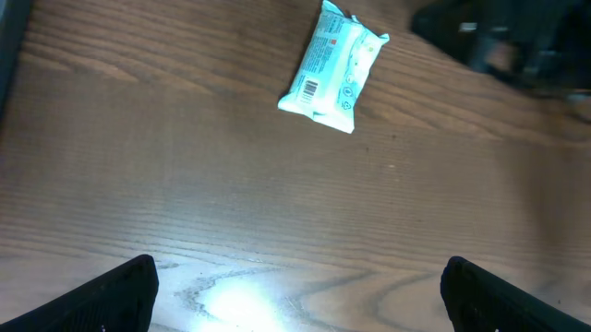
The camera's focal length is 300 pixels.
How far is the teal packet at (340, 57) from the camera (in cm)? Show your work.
Actual size ~ 11.6 cm
Edges: (314, 120), (357, 20)
Size in pixels = sqrt((357 - 314)**2 + (120 - 20)**2) = 109 px
Distance = focal length * actual size / size in pixels = 300 * 11.6 / 109 = 31.9 cm
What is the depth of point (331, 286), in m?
0.345
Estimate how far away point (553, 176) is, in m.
0.414
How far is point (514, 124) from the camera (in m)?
0.401
